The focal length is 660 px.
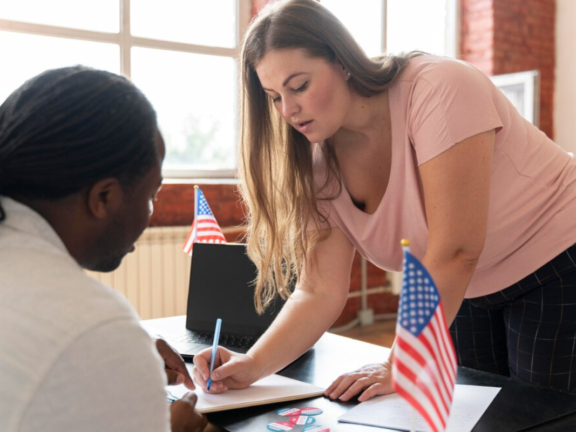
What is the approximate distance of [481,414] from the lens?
3.39 feet

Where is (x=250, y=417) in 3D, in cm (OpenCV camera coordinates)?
(-6, 33, 107)

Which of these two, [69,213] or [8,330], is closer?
[8,330]

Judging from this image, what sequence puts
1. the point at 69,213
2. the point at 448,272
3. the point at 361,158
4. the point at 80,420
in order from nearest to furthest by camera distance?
the point at 80,420, the point at 69,213, the point at 448,272, the point at 361,158

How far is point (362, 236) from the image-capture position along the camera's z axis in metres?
1.40

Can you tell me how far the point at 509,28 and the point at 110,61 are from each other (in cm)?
288

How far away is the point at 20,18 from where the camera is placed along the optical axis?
3250mm

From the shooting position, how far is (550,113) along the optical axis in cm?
501

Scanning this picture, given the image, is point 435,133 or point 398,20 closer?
point 435,133

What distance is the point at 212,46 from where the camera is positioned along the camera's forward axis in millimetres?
3912

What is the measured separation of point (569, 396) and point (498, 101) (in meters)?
0.56

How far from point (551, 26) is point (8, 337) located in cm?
521

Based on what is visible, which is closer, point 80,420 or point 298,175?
point 80,420

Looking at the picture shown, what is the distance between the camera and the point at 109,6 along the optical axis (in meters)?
3.53

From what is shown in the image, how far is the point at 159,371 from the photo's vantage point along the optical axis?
0.68 m

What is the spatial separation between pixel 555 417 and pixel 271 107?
2.79 ft

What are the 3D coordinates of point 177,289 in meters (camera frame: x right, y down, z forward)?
(-0.58, 0.39, 3.46)

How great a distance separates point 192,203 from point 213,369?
2.46 metres

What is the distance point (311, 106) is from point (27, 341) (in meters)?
0.81

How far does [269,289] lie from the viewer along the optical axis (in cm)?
156

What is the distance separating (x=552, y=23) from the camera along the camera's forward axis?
16.5 ft

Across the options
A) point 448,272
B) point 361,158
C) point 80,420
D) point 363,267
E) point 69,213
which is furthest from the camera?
point 363,267

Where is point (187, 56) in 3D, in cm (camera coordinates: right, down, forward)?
(-59, -93, 384)
